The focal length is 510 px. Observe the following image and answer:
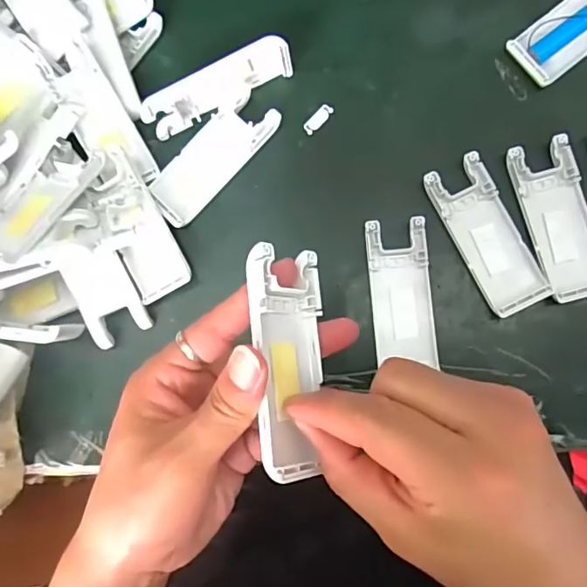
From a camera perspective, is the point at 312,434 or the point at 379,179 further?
the point at 379,179

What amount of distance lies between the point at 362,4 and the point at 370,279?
7.83 inches

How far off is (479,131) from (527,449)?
23.9 centimetres

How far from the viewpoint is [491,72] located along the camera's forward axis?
1.154ft

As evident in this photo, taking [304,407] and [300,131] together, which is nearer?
[304,407]

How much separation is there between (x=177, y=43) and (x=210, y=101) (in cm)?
5.9

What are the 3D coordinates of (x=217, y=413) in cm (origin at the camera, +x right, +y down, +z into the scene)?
(-3.2, 5.1, 21.7)

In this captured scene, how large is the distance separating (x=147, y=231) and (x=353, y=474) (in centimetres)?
22.1

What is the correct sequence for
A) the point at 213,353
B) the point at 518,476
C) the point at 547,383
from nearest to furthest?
the point at 518,476 < the point at 213,353 < the point at 547,383

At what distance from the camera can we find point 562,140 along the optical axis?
332mm

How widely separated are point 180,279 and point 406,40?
0.230 meters

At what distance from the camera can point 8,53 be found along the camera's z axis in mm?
342

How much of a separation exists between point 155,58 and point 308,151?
135 mm

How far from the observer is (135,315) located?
13.66 inches

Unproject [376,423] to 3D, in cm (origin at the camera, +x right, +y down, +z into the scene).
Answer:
(3.1, 4.8, 19.0)

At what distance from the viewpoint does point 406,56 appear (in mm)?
359

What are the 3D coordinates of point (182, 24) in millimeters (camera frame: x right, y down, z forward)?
(-82, -199, 379)

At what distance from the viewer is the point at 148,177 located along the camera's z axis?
35.6 centimetres

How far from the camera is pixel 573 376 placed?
329 millimetres

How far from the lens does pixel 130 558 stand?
227 millimetres

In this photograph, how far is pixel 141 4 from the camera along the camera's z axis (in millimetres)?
360

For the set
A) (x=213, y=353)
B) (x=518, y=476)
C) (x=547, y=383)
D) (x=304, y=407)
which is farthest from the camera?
(x=547, y=383)

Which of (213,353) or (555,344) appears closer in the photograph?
(213,353)
